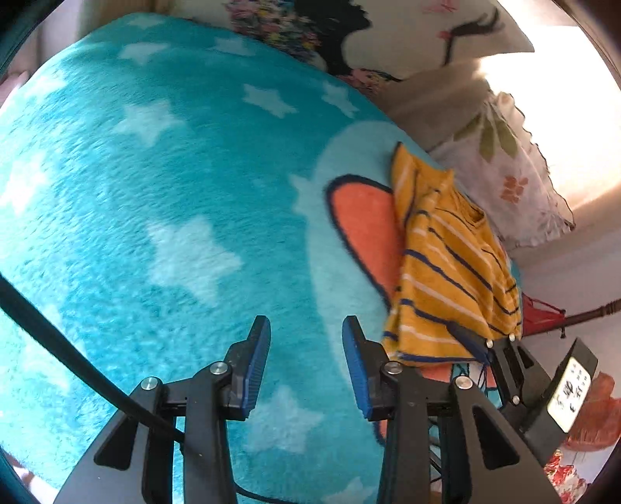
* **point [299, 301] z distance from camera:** 155 mm.
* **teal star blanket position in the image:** [175, 186]
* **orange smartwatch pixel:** Not in view.
